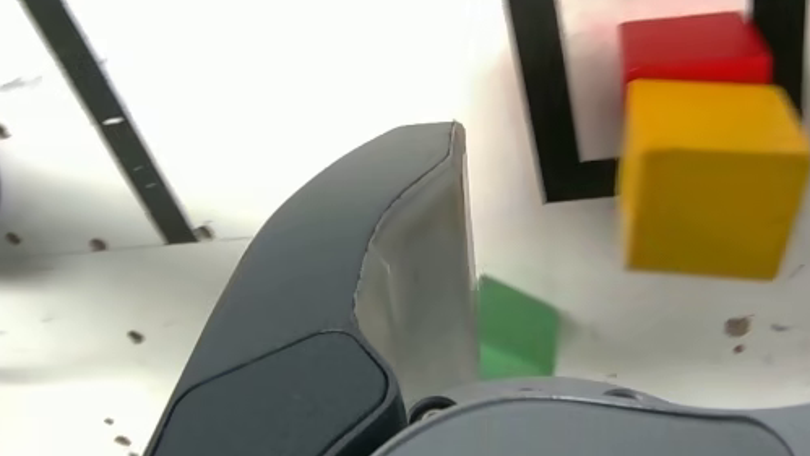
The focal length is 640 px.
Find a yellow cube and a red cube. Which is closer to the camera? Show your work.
Yellow cube: pixel (715, 166), depth ~ 15.2 cm
Red cube: pixel (708, 47), depth ~ 18.9 cm
Comparison: 15.2 < 18.9
Answer: yellow cube
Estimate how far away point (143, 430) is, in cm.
41.6
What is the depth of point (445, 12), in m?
0.226
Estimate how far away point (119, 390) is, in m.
0.395
